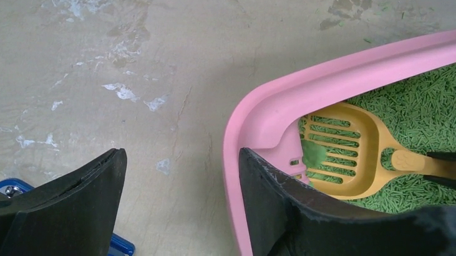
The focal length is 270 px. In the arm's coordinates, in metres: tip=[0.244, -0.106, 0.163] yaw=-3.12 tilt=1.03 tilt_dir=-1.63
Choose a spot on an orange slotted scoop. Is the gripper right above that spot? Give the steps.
Orange slotted scoop: pixel (342, 126)
Where the gripper would land: (168, 158)
Error right in the image ≈ 0.192 m
Error up in the image ≈ 0.036 m
Image right, in the arm's axes = (cos(yaw), sin(yaw)) = (cos(-3.12), sin(-3.12)) = (-1.000, -0.022)
Image up, in the arm's axes = (-sin(yaw), cos(yaw)) = (0.022, -1.000)
Move = error right · image right + error up · image up = 0.192 · (-1.000, -0.022) + 0.036 · (0.022, -1.000) = (-0.191, -0.040) m
Goal = tip + move = (0.244, -0.106) + (-0.191, -0.040) = (0.053, -0.146) m
Length of the move = √((-0.191)² + (-0.040)²) = 0.195 m
Lined up (within 0.02 m)? 0.195 ≥ 0.02, so no
